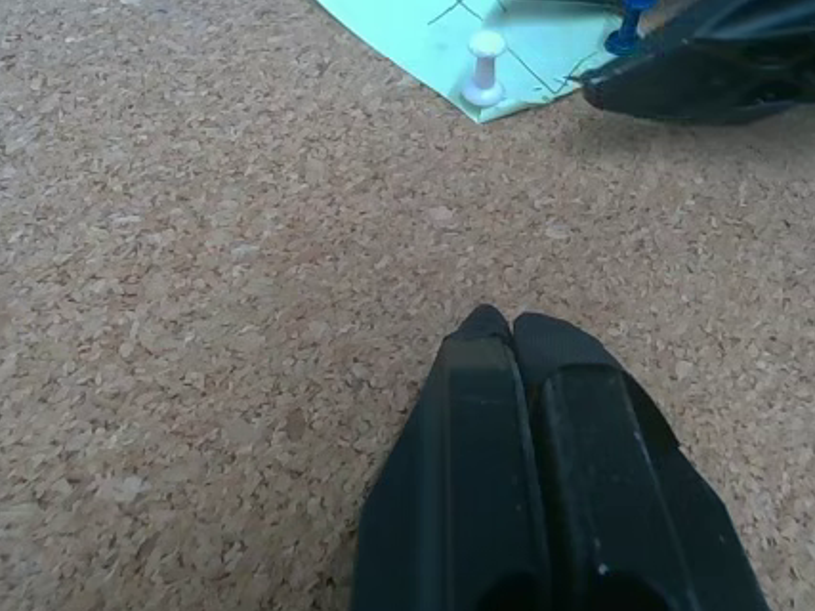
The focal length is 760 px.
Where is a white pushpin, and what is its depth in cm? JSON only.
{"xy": [481, 90], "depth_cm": 14.1}
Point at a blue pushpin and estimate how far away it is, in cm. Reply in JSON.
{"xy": [634, 2], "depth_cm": 15.6}
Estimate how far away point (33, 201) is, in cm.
11.6
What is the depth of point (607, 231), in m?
0.124
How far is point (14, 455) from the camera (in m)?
0.090
